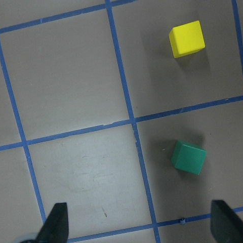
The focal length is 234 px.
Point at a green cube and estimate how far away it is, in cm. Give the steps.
Position in the image: (189, 157)
Edges: (173, 152), (204, 162)
Size in pixels = sqrt((204 - 173)^2 + (162 - 152)^2) = 33 px
Real size ≈ 6.3 cm
Distance = focal length * real size / size in pixels = 234 * 6.3 / 33 = 44.7 cm
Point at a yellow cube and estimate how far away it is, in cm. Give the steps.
Position in the image: (188, 38)
Edges: (170, 44), (202, 35)
Size in pixels = sqrt((202 - 170)^2 + (44 - 35)^2) = 33 px
Real size ≈ 5.9 cm
Distance = focal length * real size / size in pixels = 234 * 5.9 / 33 = 41.8 cm
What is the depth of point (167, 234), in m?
0.520
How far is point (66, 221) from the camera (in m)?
0.142
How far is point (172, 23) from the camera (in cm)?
46.8
